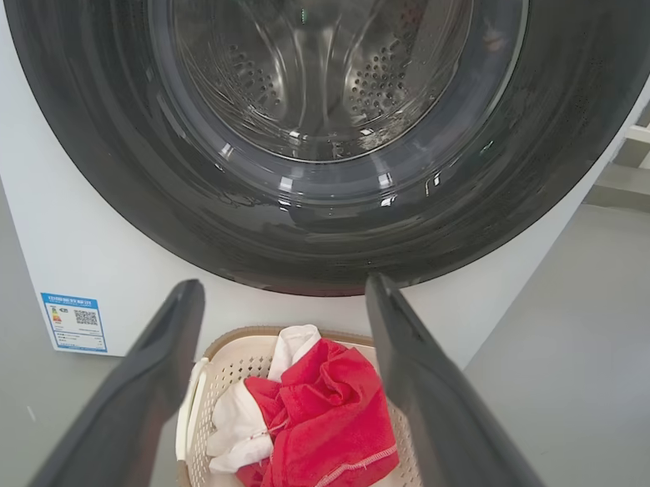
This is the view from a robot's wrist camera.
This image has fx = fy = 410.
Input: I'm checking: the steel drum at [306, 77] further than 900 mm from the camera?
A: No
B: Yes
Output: A
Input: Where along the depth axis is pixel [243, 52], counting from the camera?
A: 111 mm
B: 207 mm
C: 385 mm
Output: C
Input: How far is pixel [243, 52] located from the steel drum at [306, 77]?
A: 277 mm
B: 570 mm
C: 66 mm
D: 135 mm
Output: C
